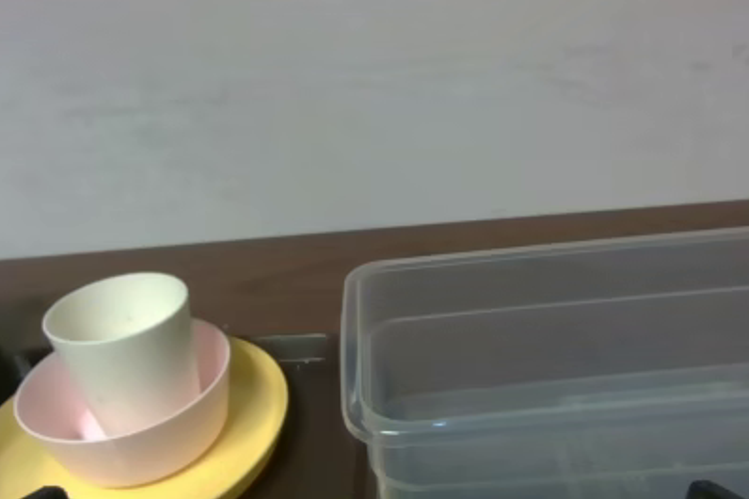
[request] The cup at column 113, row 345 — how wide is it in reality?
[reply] 0.064 m.
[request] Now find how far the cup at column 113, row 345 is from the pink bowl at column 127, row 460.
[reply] 0.063 m.
